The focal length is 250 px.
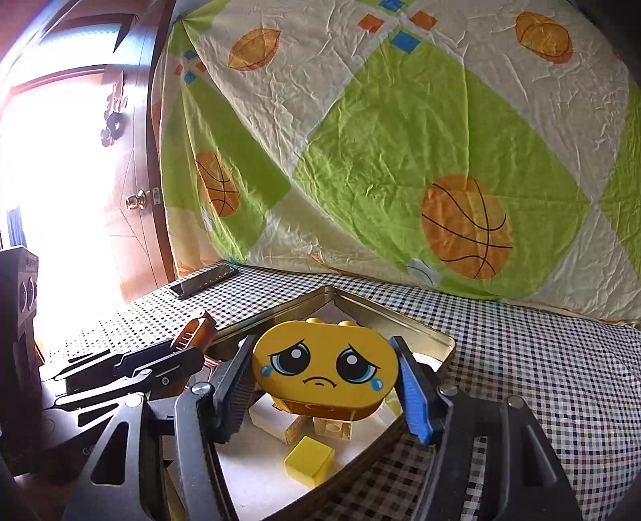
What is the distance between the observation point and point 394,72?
268 millimetres

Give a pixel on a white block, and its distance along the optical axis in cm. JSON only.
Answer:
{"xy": [269, 419], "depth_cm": 17.0}

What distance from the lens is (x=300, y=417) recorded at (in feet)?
0.573

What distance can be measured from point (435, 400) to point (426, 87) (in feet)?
1.271

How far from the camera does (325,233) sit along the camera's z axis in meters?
0.456

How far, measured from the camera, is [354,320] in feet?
1.075

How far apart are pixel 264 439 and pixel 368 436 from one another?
88mm

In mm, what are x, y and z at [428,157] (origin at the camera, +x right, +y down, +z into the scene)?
(152, -171, 305)

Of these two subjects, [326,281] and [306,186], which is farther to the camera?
[326,281]

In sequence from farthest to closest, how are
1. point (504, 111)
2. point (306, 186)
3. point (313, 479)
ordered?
point (306, 186)
point (504, 111)
point (313, 479)

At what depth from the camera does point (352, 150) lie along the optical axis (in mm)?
351

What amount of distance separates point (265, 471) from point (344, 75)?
506 mm

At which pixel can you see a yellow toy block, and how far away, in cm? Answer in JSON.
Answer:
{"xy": [325, 367], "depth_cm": 9.5}

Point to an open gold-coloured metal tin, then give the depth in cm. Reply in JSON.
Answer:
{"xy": [425, 341], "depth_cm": 24.8}

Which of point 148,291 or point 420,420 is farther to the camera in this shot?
point 148,291

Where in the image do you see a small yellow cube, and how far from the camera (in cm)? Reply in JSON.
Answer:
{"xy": [309, 461], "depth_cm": 13.2}

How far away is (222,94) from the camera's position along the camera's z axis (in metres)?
0.418

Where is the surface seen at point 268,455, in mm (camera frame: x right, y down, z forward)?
(-44, 145, 157)

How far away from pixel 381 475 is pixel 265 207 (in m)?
0.478

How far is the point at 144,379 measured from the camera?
0.099 metres

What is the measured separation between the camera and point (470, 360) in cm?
25.0
